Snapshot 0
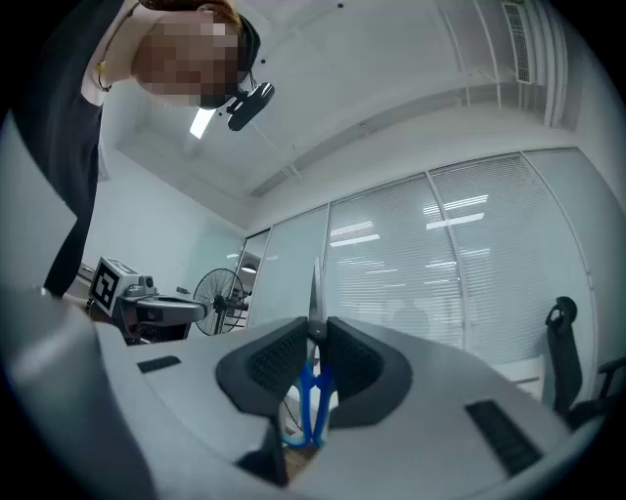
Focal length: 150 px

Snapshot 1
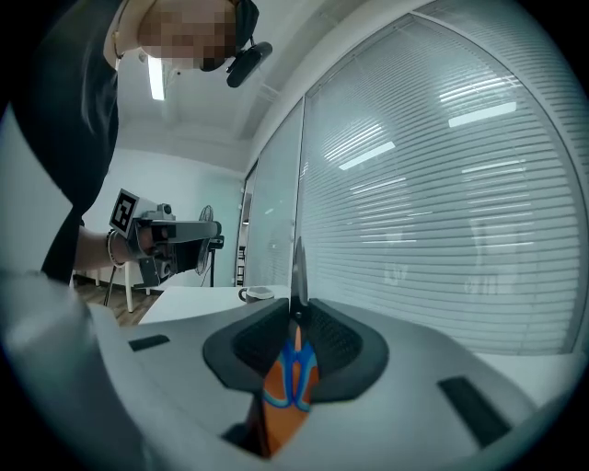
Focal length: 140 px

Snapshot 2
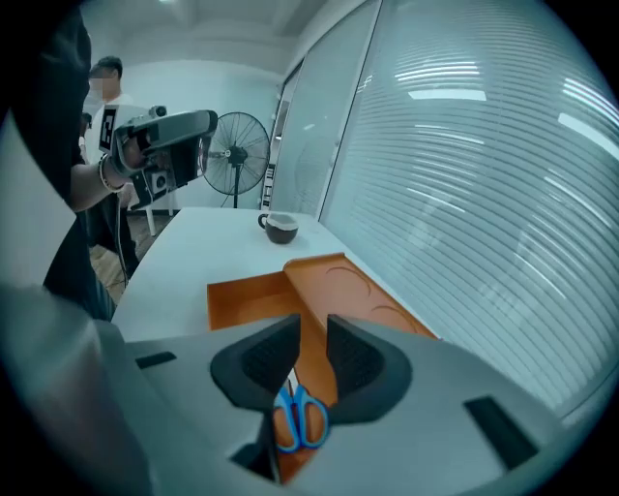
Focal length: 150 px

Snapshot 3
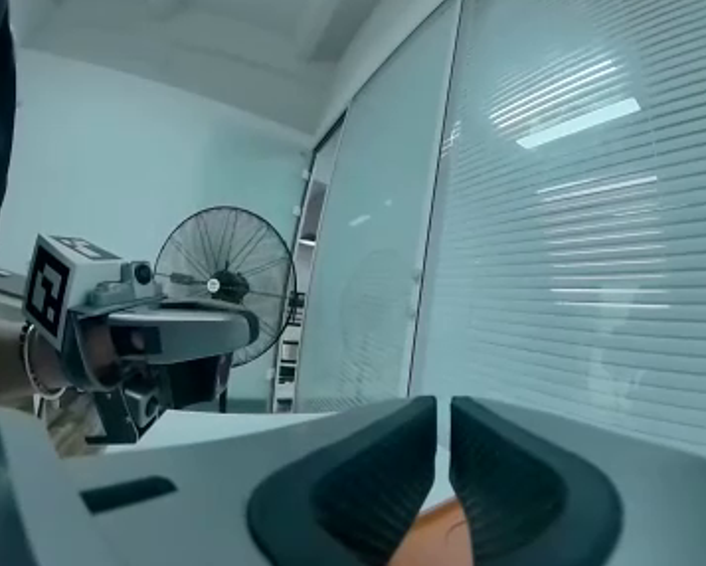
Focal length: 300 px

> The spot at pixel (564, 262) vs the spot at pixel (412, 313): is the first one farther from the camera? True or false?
false
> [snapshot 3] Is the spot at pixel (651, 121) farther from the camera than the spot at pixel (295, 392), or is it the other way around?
spot at pixel (295, 392)
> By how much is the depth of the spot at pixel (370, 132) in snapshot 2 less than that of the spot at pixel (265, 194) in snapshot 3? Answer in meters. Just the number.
2.0
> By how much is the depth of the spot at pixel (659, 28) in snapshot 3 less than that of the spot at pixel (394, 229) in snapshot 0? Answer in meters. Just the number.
0.9
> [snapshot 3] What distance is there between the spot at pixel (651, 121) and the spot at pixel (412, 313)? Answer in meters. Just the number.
0.7
